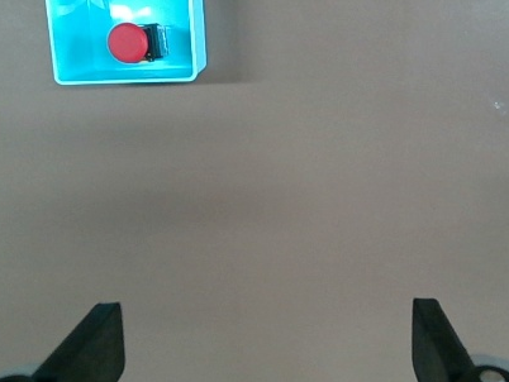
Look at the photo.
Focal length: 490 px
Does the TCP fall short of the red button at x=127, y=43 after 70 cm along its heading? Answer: No
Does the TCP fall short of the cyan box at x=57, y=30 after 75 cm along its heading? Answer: No
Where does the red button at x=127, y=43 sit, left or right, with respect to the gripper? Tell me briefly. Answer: From the hand's current position, the red button at x=127, y=43 is to the left.
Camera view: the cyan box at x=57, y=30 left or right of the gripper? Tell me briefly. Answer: Relative to the gripper, the cyan box at x=57, y=30 is on the left.
